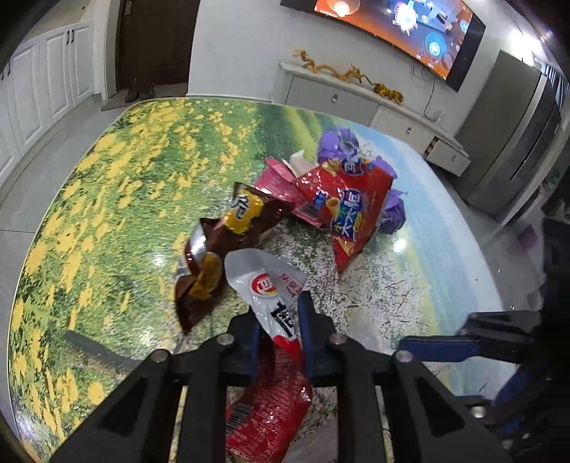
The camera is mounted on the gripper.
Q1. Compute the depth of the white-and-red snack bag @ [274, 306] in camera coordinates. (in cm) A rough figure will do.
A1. It's about 10 centimetres away.

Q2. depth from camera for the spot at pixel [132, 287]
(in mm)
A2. The depth is 116 millimetres.

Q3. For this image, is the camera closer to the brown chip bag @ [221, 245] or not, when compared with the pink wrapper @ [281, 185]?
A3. yes

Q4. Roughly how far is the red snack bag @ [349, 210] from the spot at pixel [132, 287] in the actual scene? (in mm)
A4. About 148 millimetres apart.

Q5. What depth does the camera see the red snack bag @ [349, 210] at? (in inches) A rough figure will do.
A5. About 5 inches from the camera.

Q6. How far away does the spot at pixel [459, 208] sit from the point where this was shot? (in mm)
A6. I'd estimate 1397 millimetres.

